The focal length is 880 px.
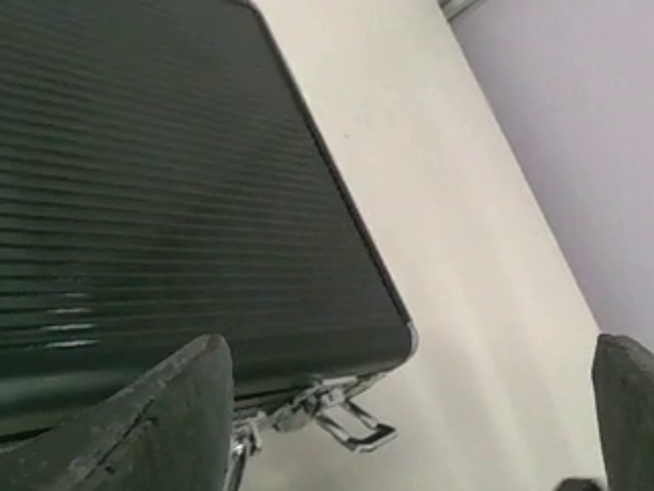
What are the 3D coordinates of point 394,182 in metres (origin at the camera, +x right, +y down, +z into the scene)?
(0.050, -0.045, 0.625)

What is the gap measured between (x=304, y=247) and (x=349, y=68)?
13.42 inches

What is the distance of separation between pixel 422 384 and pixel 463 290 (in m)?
0.13

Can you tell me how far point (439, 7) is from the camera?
965mm

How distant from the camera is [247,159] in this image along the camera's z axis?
14.07 inches

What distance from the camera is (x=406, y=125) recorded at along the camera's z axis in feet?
2.30

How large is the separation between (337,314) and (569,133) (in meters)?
0.64

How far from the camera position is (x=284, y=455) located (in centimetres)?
38.6

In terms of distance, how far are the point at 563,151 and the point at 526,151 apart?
0.04 m

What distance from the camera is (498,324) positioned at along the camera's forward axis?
63.3 cm

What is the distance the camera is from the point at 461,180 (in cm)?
73.2

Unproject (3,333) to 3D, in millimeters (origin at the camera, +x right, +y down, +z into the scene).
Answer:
(-79, 22, 226)

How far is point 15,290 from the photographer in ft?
0.77

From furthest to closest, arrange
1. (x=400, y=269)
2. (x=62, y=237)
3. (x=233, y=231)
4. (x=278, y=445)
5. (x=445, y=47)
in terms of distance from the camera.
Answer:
(x=445, y=47) > (x=400, y=269) > (x=278, y=445) > (x=233, y=231) > (x=62, y=237)

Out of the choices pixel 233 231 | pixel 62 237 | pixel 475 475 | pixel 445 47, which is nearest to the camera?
pixel 62 237

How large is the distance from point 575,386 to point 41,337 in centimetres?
54.3

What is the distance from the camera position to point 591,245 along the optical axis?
88.9 centimetres

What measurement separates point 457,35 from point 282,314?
759 millimetres

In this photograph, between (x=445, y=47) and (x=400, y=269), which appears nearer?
(x=400, y=269)

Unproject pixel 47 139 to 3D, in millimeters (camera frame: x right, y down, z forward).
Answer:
(-83, -32, 273)

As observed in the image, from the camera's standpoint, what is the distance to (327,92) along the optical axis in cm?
61.5

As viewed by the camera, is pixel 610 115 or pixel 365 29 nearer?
pixel 365 29

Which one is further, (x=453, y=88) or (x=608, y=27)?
(x=608, y=27)
